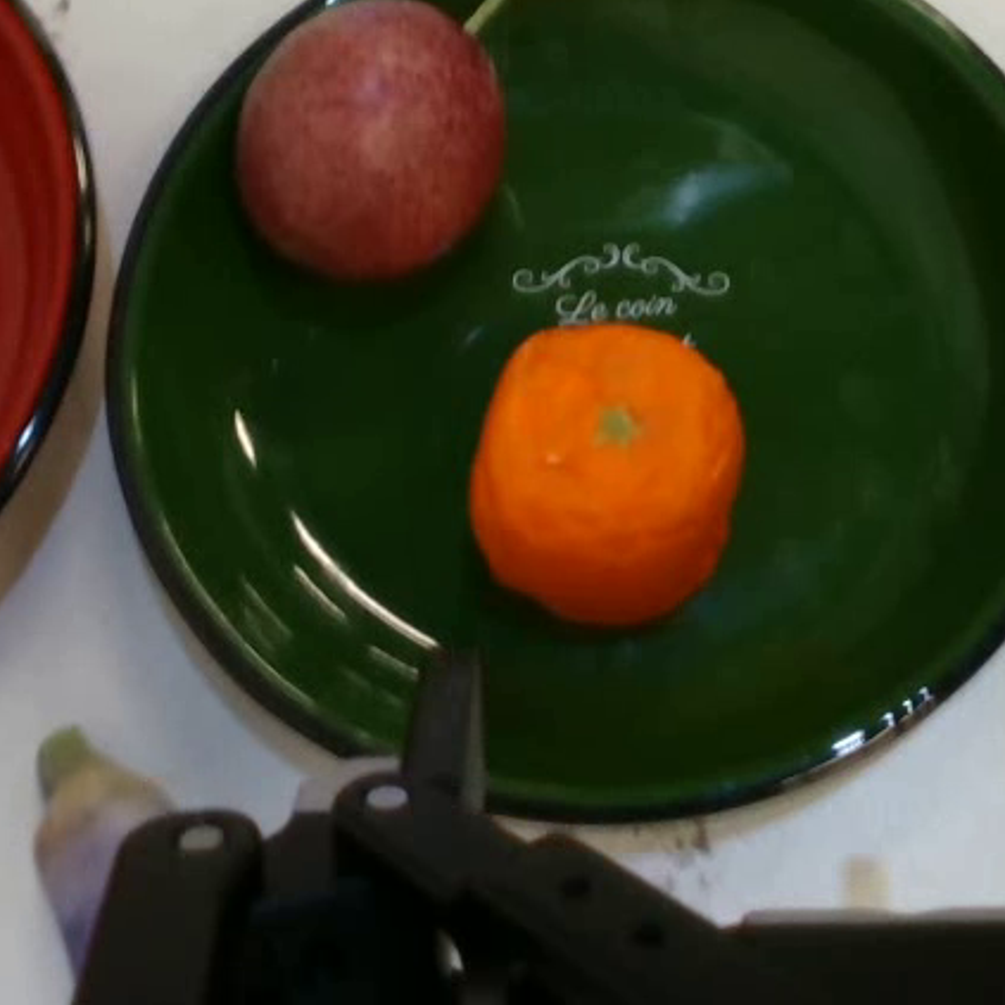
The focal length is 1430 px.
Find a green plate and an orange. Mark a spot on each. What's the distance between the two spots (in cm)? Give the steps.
Green plate: pixel (768, 162), depth ≈ 36.4 cm
Orange: pixel (609, 459), depth ≈ 29.2 cm
Gap in the image plane ≈ 8.6 cm
Depth gap = 36.4 - 29.2 = 7.2 cm
Distance = sqrt(gap in the image plane^2 + depth gap^2) = sqrt(8.6^2 + 7.2^2) = 11.2 cm
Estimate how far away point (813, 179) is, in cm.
36.1
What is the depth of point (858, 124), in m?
0.359
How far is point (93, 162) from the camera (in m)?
0.383
